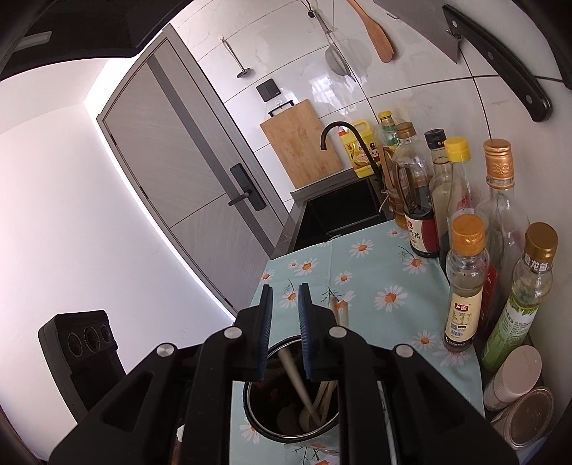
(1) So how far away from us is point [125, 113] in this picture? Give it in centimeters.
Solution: Roughly 100.2cm.
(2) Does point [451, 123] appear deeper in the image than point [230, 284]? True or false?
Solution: False
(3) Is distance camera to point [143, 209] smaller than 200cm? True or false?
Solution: True
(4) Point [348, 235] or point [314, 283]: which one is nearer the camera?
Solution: Looks like point [314, 283].
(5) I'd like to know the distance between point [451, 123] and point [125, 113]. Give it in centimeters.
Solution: About 165.4cm.
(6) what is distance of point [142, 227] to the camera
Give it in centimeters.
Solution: It's about 136.3cm away.
